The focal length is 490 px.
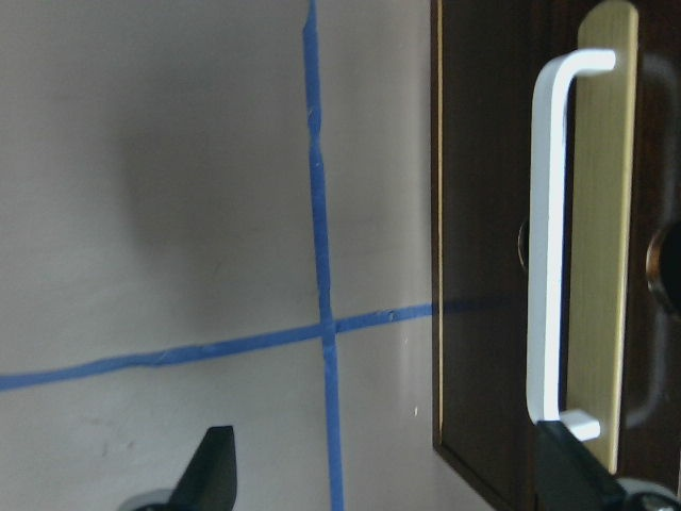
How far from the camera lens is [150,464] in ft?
1.041

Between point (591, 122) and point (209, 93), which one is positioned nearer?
point (591, 122)

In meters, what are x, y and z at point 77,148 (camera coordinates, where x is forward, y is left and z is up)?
(0.281, 0.152, 0.062)

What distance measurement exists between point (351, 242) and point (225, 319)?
100 millimetres

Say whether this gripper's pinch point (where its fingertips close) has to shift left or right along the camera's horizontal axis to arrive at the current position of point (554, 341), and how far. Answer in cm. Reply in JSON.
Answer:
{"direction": "right", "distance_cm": 7.9}

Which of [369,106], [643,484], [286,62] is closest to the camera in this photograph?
[643,484]

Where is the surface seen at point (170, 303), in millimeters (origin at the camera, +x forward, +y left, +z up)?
(309, 108, -29)

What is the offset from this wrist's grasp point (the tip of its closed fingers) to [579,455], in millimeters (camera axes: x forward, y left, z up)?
(-38, -46, 8)

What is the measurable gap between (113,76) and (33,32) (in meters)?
0.044

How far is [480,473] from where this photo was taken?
0.329 metres

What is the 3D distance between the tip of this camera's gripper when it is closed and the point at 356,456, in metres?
0.228

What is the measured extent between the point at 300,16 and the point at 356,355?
0.232 m

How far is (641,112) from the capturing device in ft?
0.629

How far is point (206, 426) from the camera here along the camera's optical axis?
0.327m

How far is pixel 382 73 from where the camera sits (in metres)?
0.337

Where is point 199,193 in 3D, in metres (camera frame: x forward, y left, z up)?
(0.306, 0.089, 0.040)

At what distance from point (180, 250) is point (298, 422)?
0.478ft

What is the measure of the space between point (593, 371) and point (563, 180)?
3.40 inches

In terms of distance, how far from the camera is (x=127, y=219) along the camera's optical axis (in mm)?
294

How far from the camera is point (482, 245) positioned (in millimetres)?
307

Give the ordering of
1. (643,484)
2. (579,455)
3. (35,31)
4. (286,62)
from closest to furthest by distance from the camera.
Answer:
(579,455), (643,484), (35,31), (286,62)

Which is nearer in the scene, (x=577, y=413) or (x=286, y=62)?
(x=577, y=413)

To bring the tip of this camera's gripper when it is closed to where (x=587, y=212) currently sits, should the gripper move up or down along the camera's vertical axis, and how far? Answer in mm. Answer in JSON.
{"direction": "up", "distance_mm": 77}

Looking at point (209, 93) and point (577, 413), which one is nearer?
point (577, 413)

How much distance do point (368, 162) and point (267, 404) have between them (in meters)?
0.181

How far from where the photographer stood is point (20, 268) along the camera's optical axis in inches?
10.96

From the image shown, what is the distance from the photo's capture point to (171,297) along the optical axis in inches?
12.16
